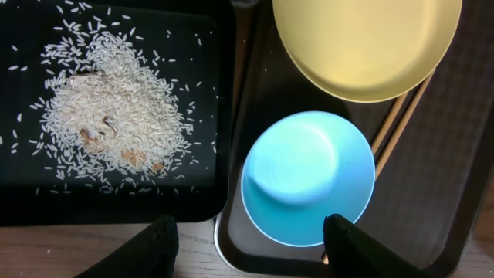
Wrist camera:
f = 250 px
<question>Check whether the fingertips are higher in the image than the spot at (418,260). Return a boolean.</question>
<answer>True.</answer>
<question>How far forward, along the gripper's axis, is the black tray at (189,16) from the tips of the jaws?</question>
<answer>~173mm.</answer>
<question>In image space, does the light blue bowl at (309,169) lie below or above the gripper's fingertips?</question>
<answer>Above.</answer>
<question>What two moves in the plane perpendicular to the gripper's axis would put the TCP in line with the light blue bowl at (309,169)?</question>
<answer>Right by 64mm; down by 70mm.</answer>
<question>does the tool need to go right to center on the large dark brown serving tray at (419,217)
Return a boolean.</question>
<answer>True</answer>
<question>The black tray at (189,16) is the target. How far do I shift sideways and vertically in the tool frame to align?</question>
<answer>Left by 52mm; up by 73mm.</answer>
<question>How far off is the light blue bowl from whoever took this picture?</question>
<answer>~260mm.</answer>
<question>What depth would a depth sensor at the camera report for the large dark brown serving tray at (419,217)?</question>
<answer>~294mm.</answer>
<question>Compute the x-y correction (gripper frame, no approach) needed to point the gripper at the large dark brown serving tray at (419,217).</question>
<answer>Right by 202mm; down by 140mm.</answer>
